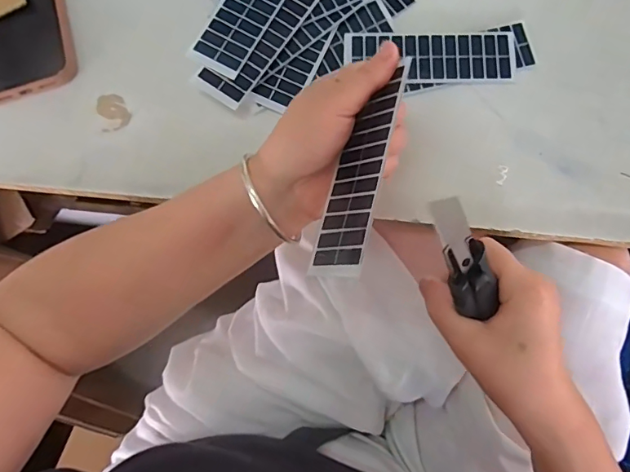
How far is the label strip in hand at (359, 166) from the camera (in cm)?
28.2
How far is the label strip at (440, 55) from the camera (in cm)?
38.5
